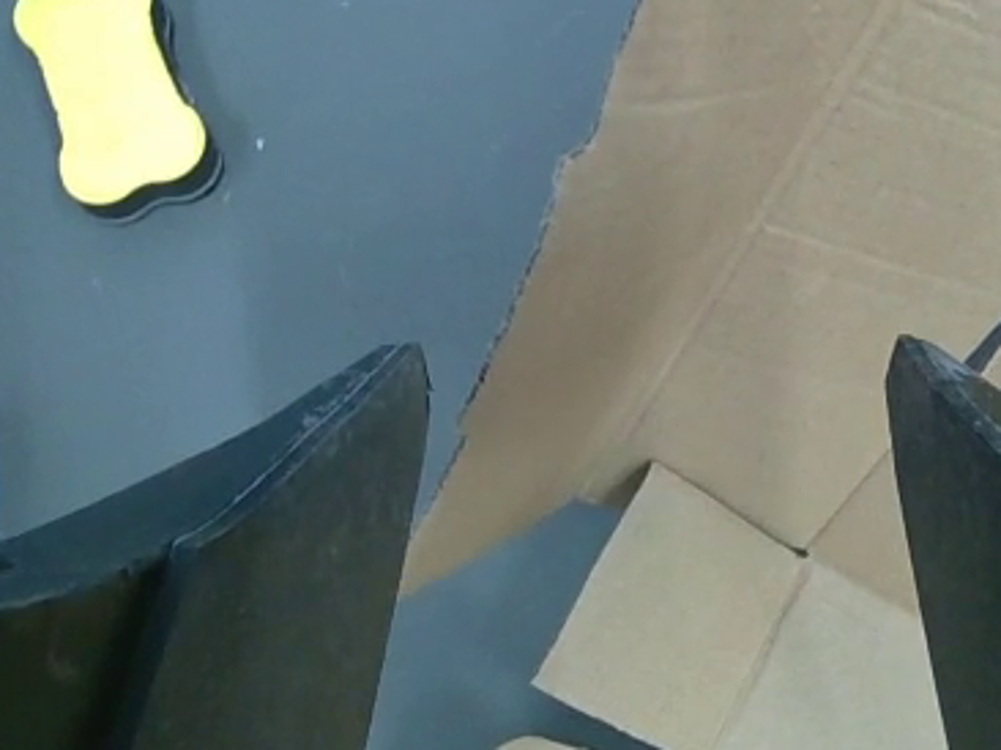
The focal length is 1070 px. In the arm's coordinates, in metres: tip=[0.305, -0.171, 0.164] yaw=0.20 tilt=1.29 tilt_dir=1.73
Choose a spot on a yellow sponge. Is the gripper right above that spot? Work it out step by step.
Yellow sponge: at (135, 149)
Where the gripper would land: (585, 528)
Offset right in the picture ≈ -0.124 m
Offset up in the picture ≈ 0.093 m
Picture right, in the arm's axes = (cos(yaw), sin(yaw)) = (cos(0.20), sin(0.20)) = (0.980, 0.199)
Picture up, in the arm's axes = (-sin(yaw), cos(yaw)) = (-0.199, 0.980)
Move = offset right * picture right + offset up * picture up = -0.124 * (0.980, 0.199) + 0.093 * (-0.199, 0.980) = (-0.140, 0.066) m
New position = tip + move = (0.305, -0.171) + (-0.140, 0.066) = (0.165, -0.105) m
Length of the move = sqrt((-0.140)^2 + 0.066^2) = 0.155 m
Lined up (within 0.02 m)? 0.155 >= 0.02, so no
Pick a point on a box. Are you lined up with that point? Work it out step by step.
Box: at (988, 78)
Where the gripper would land: (585, 528)
Offset right in the picture ≈ 0.061 m
Offset up in the picture ≈ 0.058 m
Picture right, in the arm's axes = (cos(yaw), sin(yaw)) = (cos(0.20), sin(0.20)) = (0.980, 0.199)
Picture up, in the arm's axes = (-sin(yaw), cos(yaw)) = (-0.199, 0.980)
Move = offset right * picture right + offset up * picture up = 0.061 * (0.980, 0.199) + 0.058 * (-0.199, 0.980) = (0.048, 0.069) m
New position = tip + move = (0.305, -0.171) + (0.048, 0.069) = (0.353, -0.102) m
Length of the move = sqrt(0.048^2 + 0.069^2) = 0.084 m
Lined up (within 0.02 m)? 0.084 >= 0.02, so no
